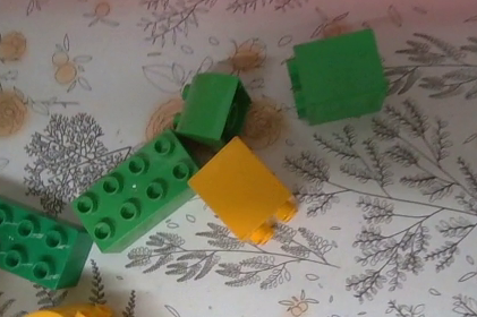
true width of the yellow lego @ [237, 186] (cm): 4.1
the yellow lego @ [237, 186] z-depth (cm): 20.2
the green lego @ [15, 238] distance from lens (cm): 22.1
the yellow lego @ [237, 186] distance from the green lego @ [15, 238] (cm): 11.9
